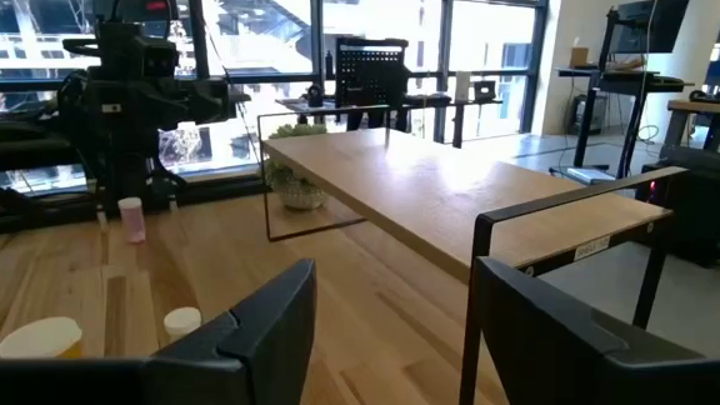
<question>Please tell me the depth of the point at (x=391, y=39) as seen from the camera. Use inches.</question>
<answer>approx. 96 in</answer>
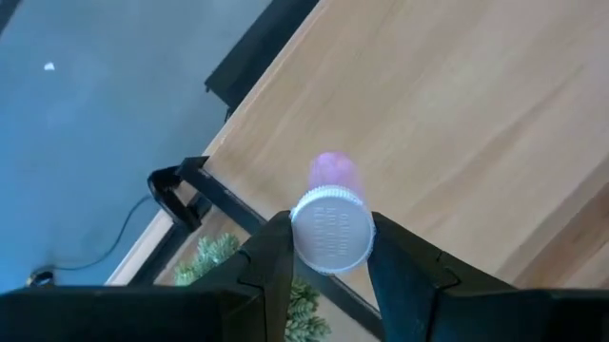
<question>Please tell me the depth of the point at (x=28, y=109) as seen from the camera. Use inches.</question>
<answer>approx. 44 in</answer>
